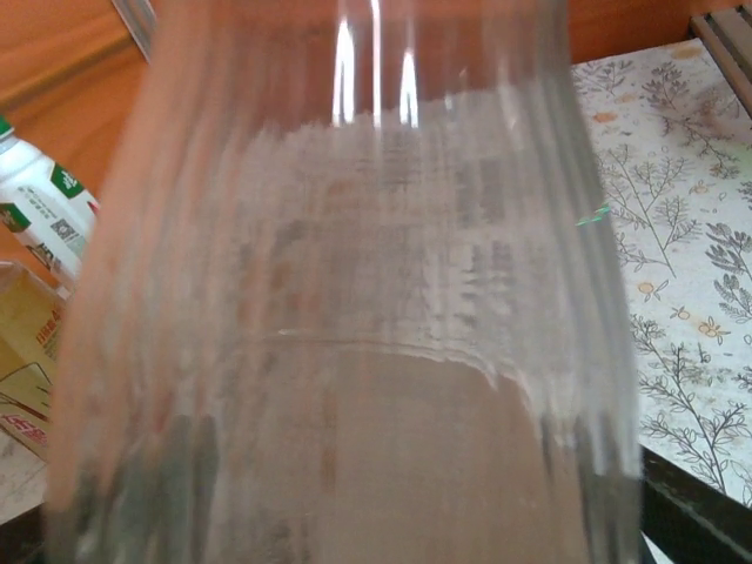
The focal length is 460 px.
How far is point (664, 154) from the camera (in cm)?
36.3
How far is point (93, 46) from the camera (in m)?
0.647
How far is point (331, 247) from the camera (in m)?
0.191
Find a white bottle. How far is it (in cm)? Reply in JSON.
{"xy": [48, 210], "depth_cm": 33.9}
